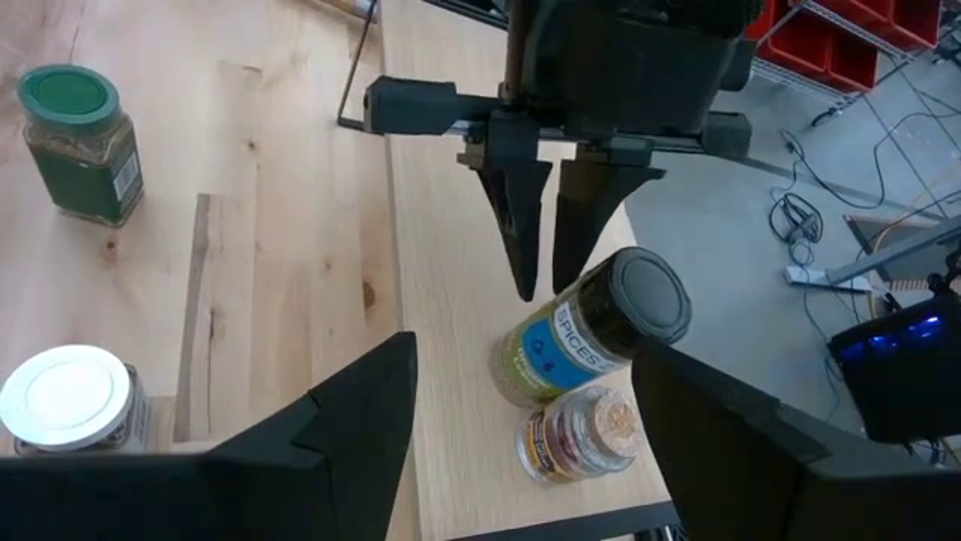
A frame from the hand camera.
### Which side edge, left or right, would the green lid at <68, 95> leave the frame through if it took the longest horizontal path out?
right

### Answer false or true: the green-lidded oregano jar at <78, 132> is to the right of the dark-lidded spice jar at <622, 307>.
false

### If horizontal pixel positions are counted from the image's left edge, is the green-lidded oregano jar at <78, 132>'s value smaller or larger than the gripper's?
smaller

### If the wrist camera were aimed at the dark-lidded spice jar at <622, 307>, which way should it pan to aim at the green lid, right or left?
left

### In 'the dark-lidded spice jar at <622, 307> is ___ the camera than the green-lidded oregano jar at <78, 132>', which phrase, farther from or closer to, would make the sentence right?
closer to

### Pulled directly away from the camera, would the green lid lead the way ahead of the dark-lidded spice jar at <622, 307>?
yes

